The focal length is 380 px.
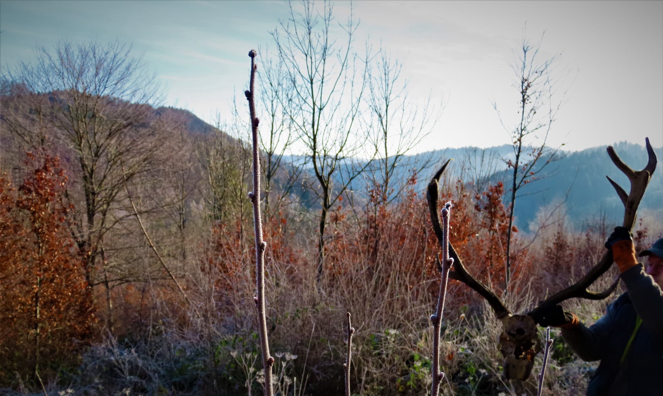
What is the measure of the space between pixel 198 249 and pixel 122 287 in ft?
16.4

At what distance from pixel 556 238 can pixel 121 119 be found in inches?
939

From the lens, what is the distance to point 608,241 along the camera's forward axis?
2398 millimetres

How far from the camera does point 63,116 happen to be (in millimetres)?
15578

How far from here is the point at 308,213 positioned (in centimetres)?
1063

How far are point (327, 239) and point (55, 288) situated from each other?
7843 millimetres

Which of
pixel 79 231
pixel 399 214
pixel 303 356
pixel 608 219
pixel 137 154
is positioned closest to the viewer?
pixel 303 356

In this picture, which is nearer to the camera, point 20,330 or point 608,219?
point 20,330

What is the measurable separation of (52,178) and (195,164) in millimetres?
21675

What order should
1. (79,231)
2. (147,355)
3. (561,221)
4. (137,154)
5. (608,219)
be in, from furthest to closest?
(608,219), (561,221), (137,154), (79,231), (147,355)

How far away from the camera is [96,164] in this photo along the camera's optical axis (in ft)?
51.4

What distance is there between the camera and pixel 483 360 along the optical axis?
440cm

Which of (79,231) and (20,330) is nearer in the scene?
(20,330)

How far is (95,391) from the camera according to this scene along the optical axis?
4785 millimetres

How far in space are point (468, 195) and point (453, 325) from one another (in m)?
5.59

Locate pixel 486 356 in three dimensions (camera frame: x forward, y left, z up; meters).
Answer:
(4.48, -1.82, -1.86)

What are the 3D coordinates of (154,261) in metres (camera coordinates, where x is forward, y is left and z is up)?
(16.17, 7.48, -2.70)

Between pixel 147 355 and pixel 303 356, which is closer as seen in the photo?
pixel 303 356

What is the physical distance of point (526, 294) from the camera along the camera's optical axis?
5027 millimetres

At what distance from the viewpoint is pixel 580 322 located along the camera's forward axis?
8.84 feet

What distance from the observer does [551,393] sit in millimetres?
3949

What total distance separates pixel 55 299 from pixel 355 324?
9.52 metres

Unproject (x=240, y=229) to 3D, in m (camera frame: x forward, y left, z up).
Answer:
(8.26, 1.96, -0.67)
